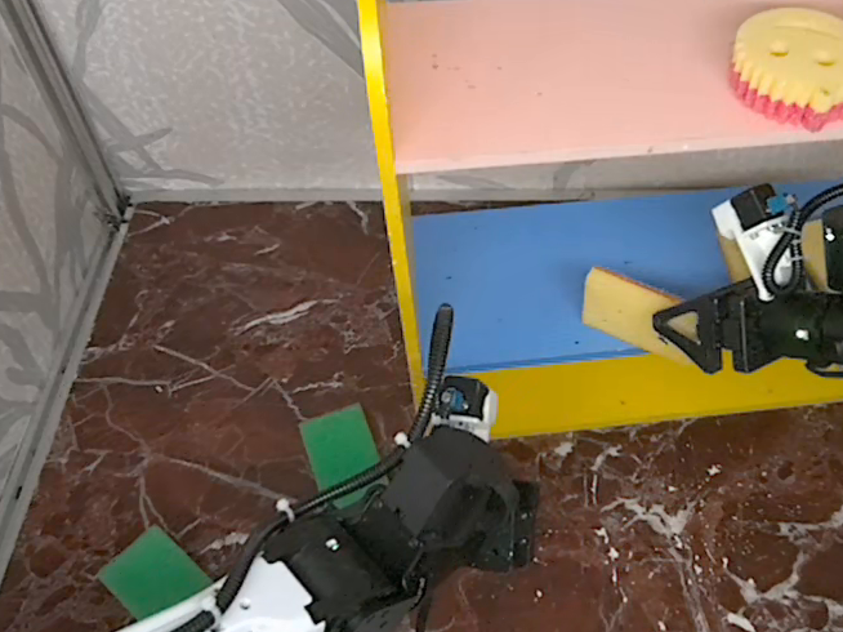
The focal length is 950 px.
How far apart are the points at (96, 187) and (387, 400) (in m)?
0.511
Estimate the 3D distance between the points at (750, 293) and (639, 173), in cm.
51.1
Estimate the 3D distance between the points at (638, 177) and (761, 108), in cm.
54.2
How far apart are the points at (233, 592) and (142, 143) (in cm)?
82.5
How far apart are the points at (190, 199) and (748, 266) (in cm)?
78.3
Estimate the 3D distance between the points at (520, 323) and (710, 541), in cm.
28.7
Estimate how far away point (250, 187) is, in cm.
127.4
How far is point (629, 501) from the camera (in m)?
0.969
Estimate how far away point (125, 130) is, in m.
1.192
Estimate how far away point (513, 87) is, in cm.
74.6
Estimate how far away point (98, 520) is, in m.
0.956
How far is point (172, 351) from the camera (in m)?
1.087
